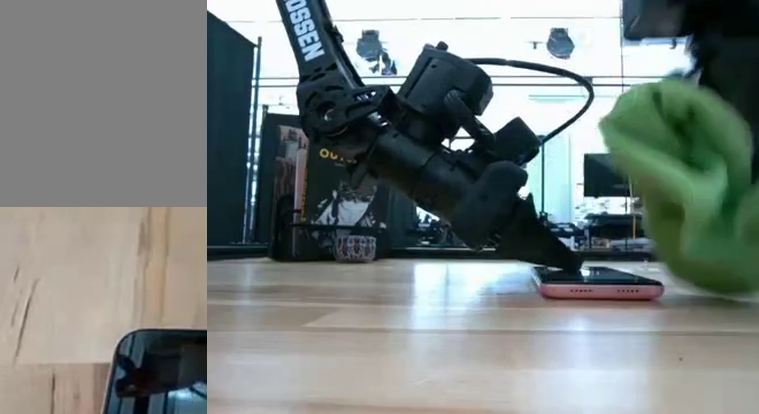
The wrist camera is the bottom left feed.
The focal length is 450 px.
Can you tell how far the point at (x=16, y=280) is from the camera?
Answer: about 14.9 cm
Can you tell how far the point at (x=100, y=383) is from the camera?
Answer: about 11.9 cm
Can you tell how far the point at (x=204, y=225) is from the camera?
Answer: about 15.5 cm
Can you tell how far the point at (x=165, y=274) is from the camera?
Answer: about 14.2 cm
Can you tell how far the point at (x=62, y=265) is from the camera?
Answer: about 15.1 cm
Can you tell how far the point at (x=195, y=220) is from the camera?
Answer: about 15.8 cm
